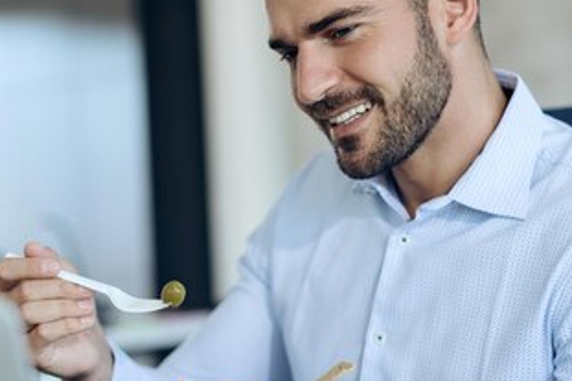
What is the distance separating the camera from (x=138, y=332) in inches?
141

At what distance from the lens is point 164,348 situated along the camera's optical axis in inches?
143

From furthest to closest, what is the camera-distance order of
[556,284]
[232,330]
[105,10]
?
[105,10] → [232,330] → [556,284]

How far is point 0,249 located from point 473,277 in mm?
6177

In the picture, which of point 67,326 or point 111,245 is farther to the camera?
point 111,245

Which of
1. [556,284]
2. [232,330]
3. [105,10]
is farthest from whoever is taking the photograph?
[105,10]

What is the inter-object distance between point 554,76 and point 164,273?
2.60m

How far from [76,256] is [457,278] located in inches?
229

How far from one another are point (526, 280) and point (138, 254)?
5991 millimetres

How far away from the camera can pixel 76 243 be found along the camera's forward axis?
709 cm

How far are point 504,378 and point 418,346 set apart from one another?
4.8 inches

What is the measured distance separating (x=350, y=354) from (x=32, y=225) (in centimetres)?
591

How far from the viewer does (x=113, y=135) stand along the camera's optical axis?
7.16m

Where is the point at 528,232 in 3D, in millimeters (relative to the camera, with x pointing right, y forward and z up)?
(258, 1334, -45)

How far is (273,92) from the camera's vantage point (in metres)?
7.28

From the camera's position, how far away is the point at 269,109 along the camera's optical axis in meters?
7.25

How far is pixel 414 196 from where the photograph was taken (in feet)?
4.92

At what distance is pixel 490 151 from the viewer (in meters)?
1.40

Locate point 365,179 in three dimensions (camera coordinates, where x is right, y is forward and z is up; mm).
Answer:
(93, 1474, 13)

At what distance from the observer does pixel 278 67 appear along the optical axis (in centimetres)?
739

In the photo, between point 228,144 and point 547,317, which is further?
point 228,144

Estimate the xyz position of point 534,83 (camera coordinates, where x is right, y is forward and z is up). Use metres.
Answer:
(1.19, 6.04, 0.51)

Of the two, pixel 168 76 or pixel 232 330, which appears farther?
pixel 168 76
